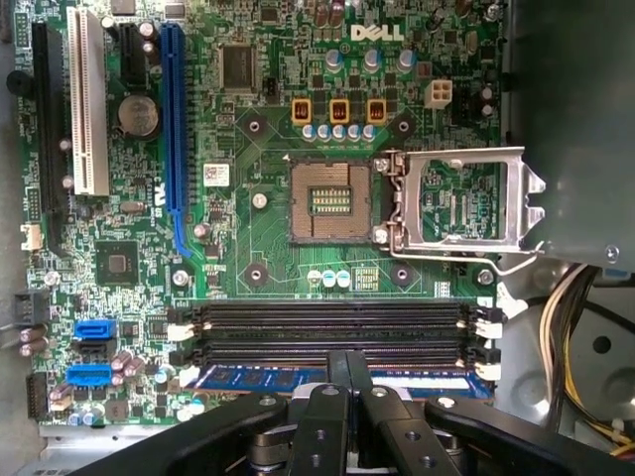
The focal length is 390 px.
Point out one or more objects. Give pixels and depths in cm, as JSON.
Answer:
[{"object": "motherboard", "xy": [258, 228], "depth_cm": 20.2}, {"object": "processor socket", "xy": [332, 201], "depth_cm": 20.0}, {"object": "ram", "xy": [258, 377], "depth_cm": 18.5}]

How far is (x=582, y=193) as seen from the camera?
15.0 cm

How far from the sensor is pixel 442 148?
199 millimetres

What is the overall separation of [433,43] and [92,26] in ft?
0.54

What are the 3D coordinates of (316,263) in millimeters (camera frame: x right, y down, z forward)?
(-1, 11, 203)

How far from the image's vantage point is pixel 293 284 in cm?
20.4

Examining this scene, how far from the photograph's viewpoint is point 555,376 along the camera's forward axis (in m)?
0.21

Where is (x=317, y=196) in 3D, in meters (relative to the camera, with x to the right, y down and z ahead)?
(-0.001, -0.023, 0.200)

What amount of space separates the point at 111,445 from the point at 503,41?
0.31 metres

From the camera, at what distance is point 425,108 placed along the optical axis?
0.20 metres

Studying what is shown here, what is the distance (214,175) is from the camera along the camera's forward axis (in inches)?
7.84

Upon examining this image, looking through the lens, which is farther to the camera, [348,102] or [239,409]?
[348,102]

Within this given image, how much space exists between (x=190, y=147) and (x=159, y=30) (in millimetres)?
58

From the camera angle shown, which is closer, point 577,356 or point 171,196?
point 171,196

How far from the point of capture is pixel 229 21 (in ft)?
0.64

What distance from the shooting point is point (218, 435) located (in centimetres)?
9.0

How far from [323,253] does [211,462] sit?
0.410ft

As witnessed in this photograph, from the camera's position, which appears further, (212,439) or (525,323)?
(525,323)
